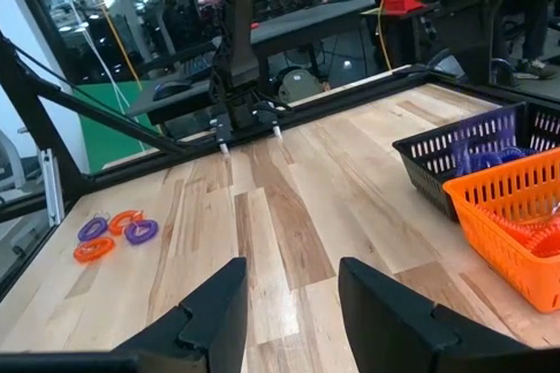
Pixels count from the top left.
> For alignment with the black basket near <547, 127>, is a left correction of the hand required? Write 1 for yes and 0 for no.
0
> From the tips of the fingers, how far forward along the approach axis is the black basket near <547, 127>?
28.3 cm
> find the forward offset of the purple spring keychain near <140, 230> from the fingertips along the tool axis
37.5 cm
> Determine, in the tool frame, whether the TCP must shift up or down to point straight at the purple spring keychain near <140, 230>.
down
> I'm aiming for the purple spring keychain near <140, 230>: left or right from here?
left
